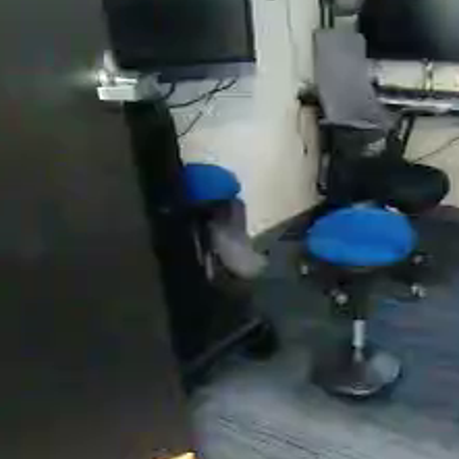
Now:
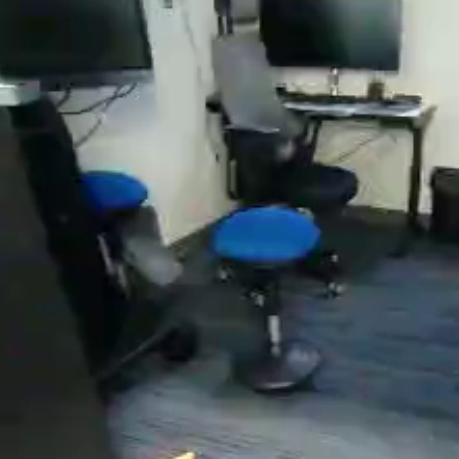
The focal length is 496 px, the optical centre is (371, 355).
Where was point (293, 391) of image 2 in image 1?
[374, 399]
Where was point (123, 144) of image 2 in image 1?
[221, 136]
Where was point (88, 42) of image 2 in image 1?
[197, 35]
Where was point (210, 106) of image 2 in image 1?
[304, 99]
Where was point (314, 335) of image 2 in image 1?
[397, 341]
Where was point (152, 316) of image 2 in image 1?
[236, 311]
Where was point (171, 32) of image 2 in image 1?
[272, 23]
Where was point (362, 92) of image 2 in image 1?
[458, 87]
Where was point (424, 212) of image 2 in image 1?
out of view
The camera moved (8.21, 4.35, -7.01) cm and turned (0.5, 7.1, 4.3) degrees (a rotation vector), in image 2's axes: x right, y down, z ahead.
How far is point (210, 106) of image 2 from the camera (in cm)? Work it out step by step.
Match in image 1: (304, 99)
Lens distortion: small
With the camera's turn undone = (304, 99) rotated by (-0.5, -7.1, -4.3) degrees = (221, 106)
Disparity in x = 221 - 210 = 11 px
Pixels from centre = 221 - 371 = -150 px
Depth = (focal length * move right - pixels from centre * move ahead) / disparity = (496 * 8.21 - (-150) * (-7.01)) / 11 = (4072.16 - 1051.5) / 11 = 3020.66 / 11 = 274.6 cm
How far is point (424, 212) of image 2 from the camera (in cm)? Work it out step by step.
Match in image 1: out of view, so can't triangulate
Estimated depth ~ 334.1 cm
